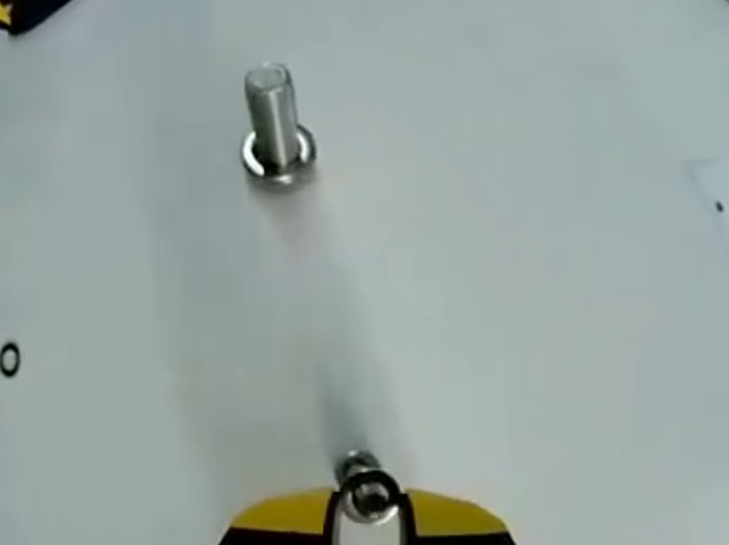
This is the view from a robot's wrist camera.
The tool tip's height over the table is 4.6 cm.
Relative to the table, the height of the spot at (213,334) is 0.0 cm.
